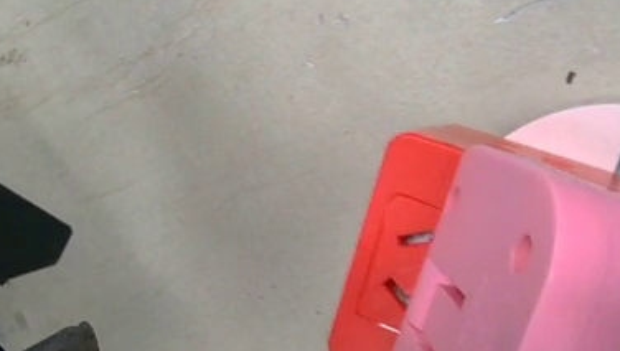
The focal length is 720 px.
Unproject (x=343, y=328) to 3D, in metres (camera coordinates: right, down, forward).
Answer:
(0.008, 0.037, 0.170)

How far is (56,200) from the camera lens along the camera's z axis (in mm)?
306

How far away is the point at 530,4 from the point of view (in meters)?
0.232

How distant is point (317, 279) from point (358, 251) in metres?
0.102

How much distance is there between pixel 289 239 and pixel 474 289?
0.504 ft

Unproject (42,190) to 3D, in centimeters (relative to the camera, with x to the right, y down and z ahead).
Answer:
(-11.5, 0.7, 30.9)

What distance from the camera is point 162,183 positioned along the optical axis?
0.287 meters

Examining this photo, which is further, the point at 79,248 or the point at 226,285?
the point at 79,248

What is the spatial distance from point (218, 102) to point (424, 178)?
13.2 centimetres

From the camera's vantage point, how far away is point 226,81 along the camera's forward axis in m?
0.273

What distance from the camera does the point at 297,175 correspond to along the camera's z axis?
26.6 centimetres

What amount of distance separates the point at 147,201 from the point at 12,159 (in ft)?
0.230

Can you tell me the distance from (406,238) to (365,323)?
0.023 meters

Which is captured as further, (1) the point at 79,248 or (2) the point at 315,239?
(1) the point at 79,248

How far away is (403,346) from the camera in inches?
5.54

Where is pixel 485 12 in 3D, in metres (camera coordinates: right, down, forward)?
(0.058, -0.053, 0.237)

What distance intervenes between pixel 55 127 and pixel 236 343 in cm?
11.9

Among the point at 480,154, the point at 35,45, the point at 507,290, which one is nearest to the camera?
the point at 507,290

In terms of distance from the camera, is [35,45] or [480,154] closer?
[480,154]

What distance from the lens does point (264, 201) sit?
0.891 feet

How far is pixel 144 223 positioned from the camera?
0.292 metres

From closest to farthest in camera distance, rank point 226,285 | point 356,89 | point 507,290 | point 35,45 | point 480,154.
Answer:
point 507,290, point 480,154, point 356,89, point 226,285, point 35,45

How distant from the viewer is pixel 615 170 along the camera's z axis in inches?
8.91
